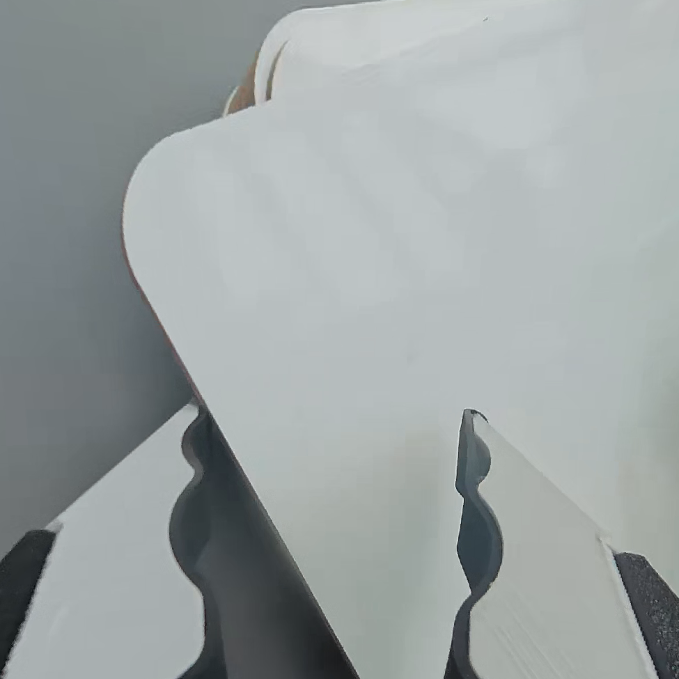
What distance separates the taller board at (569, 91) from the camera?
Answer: approx. 0.197 meters
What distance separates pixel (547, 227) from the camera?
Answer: approx. 0.187 meters
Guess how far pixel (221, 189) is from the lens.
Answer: approx. 0.127 meters
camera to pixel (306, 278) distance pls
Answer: approx. 0.136 meters
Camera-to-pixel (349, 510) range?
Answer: approx. 0.139 meters
